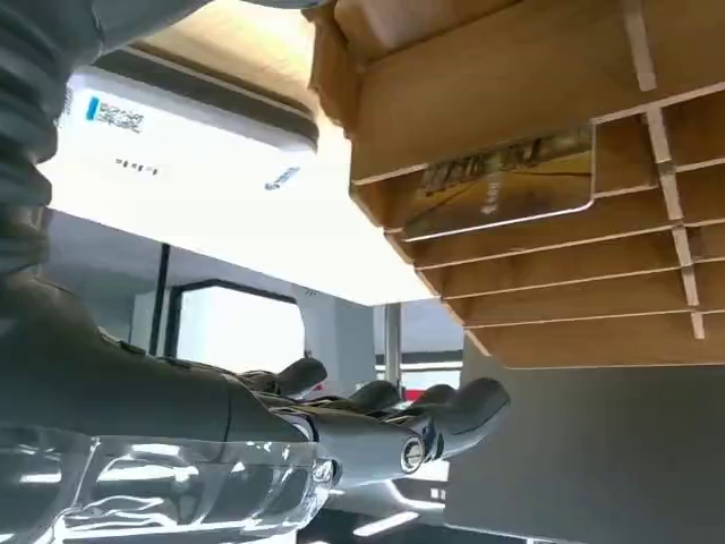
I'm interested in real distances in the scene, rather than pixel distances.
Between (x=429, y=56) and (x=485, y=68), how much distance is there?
25 mm

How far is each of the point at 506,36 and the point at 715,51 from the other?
0.06 meters

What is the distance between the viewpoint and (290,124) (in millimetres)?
262

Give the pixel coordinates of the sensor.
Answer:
[185, 126]

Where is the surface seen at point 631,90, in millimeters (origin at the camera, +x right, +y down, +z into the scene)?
(73, -49, 129)

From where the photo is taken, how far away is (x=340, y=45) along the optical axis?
18.5 centimetres

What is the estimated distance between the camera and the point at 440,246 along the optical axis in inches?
8.18

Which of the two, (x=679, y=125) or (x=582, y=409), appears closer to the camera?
(x=679, y=125)

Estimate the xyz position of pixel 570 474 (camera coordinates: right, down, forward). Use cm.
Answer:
(13.2, 12.8, 30.3)

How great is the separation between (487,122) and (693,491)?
0.827ft

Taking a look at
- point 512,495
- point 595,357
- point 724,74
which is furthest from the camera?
point 512,495

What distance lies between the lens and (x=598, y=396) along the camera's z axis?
31.9 cm

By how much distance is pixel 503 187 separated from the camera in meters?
0.14

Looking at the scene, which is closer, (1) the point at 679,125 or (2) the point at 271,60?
(1) the point at 679,125

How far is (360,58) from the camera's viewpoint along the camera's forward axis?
193 millimetres

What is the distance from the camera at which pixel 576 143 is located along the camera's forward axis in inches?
5.26

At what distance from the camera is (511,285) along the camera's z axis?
0.690ft

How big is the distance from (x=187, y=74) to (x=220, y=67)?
1.6 centimetres
